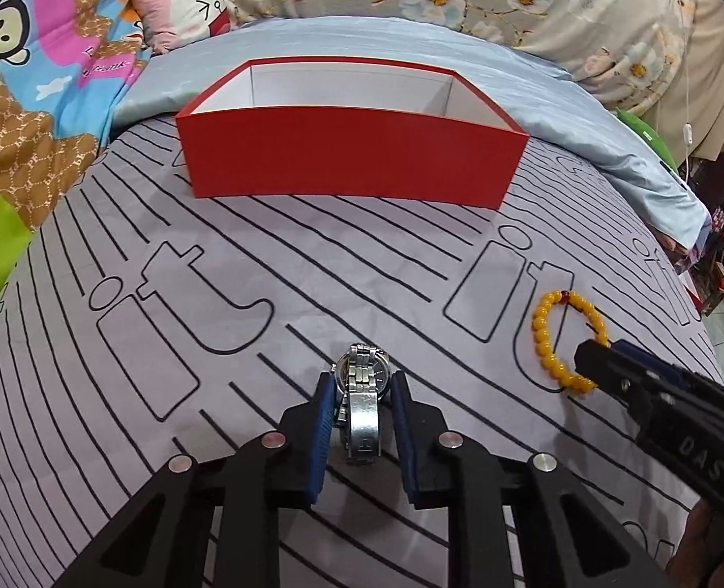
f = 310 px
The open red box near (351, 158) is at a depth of 18.0 cm.
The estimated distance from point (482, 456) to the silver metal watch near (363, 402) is 5.1 cm.
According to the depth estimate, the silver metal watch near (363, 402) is 10.8 cm from the camera.
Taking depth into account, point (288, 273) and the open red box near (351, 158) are 8.2 cm apart.
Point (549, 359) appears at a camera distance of 13.9 cm.
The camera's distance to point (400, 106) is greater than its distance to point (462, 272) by 13.6 cm.
